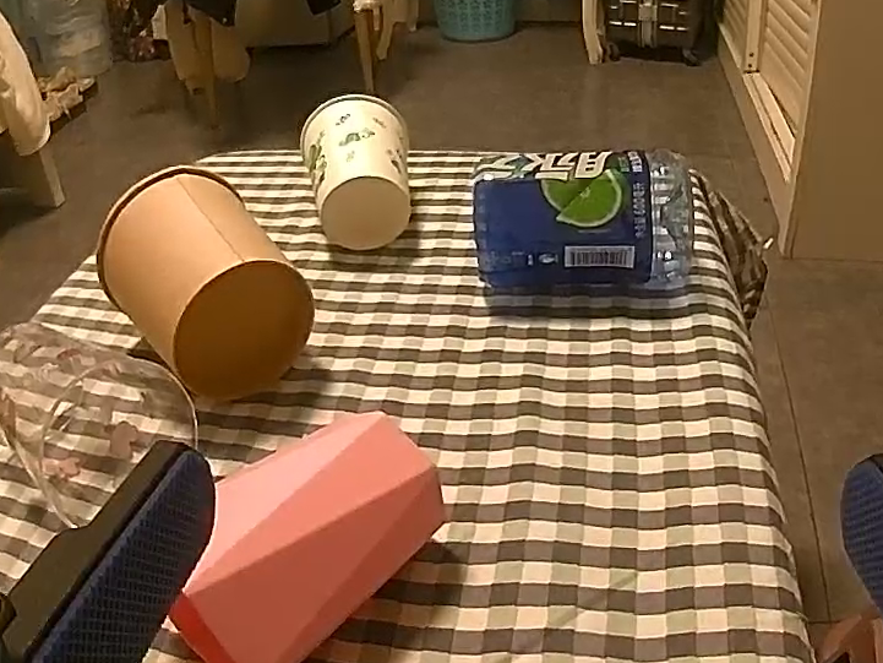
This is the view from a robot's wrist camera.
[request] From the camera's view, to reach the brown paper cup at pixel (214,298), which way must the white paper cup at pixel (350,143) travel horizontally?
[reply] left
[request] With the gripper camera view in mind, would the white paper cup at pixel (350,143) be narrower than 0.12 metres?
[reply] yes
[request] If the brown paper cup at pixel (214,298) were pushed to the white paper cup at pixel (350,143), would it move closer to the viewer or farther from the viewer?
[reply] farther
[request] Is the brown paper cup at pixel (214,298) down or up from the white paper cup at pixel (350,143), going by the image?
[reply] down
